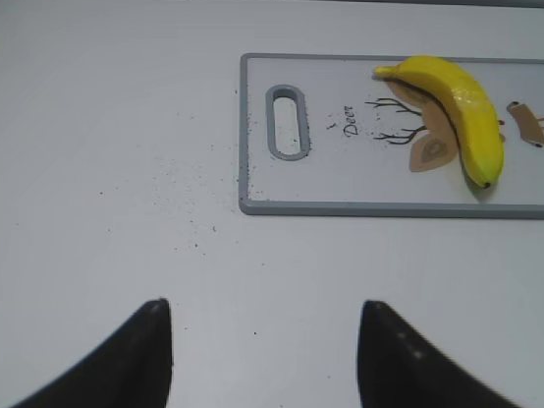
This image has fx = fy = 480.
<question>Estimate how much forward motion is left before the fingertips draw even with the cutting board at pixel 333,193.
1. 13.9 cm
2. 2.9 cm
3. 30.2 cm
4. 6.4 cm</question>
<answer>3.</answer>
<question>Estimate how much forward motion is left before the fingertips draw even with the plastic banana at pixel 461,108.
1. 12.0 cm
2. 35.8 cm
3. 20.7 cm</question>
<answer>2.</answer>
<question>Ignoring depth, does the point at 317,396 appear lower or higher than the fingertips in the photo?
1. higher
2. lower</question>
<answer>2.</answer>
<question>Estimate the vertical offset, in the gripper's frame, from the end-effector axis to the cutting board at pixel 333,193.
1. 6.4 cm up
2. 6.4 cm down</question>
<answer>2.</answer>
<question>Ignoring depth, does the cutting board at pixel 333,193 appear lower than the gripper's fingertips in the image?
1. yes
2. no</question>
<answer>2.</answer>
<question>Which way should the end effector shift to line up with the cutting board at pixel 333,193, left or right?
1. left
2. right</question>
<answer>2.</answer>
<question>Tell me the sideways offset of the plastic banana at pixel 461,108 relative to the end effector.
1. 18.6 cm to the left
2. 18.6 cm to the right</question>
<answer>2.</answer>
